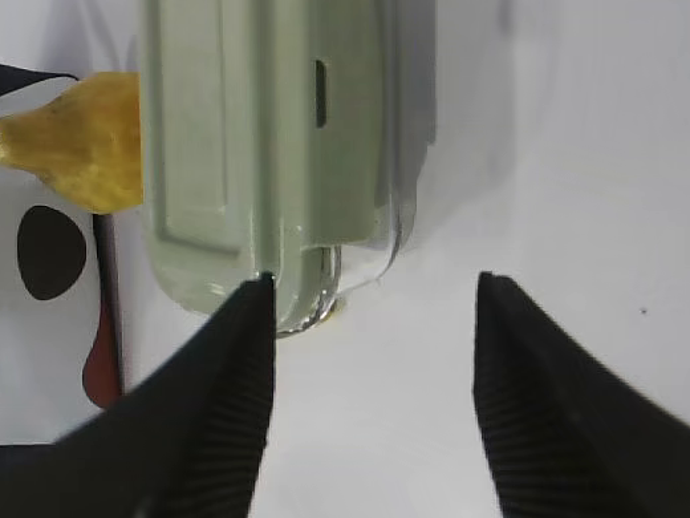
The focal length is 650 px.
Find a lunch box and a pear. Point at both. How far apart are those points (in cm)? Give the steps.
Lunch box: at (262, 100), depth: about 18.4 cm
Pear: at (76, 145), depth: about 30.3 cm
Offset in the image plane: about 10.7 cm
Depth offset = 30.3 - 18.4 = 11.9 cm
Total distance = sqrt(offset in the image plane^2 + depth offset^2) = sqrt(10.7^2 + 11.9^2) = 16.0 cm
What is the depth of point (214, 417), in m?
0.079
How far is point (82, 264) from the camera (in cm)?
39.0
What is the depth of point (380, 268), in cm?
23.4
